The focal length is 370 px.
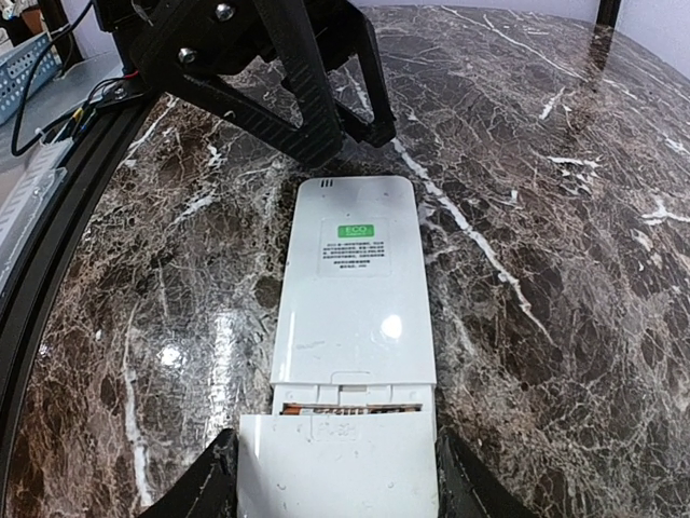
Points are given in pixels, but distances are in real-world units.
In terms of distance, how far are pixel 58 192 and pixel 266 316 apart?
0.704 feet

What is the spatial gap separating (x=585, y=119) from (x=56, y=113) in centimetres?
56.0

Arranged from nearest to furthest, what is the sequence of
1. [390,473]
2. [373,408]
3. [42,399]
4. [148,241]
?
1. [390,473]
2. [373,408]
3. [42,399]
4. [148,241]

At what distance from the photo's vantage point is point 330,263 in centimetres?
14.2

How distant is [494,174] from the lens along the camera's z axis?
0.643 ft

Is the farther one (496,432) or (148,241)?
(148,241)

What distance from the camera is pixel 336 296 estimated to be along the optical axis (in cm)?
13.3

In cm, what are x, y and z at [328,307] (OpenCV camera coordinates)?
(-0.2, 1.7, 13.1)

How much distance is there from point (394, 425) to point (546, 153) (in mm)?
201

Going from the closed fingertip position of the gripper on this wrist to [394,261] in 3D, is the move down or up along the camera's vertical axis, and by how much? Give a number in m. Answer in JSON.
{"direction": "up", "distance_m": 0.051}

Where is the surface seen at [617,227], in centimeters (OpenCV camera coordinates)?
(15.7, -1.8, 16.4)

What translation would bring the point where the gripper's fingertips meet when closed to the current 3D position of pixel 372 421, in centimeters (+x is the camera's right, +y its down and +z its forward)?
(1.0, -0.7, 0.3)

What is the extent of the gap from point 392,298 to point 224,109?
92 millimetres

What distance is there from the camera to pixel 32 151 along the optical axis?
0.929ft

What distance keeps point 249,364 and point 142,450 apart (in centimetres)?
5.6

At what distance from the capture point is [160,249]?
0.18 meters

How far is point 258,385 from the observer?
0.13m

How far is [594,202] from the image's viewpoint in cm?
17.7

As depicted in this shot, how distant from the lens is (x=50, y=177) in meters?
0.24

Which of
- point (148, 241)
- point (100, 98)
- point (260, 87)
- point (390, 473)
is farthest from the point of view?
point (100, 98)

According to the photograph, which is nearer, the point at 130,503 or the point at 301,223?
the point at 130,503

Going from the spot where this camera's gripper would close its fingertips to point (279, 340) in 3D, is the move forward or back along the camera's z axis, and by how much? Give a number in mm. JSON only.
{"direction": "forward", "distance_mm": 30}

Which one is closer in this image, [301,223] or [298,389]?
[298,389]

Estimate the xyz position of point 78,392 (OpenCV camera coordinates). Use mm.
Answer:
(-115, 59, 131)

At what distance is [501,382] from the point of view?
0.12 m

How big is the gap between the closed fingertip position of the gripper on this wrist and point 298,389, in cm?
2.5

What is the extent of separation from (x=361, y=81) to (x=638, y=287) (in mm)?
249
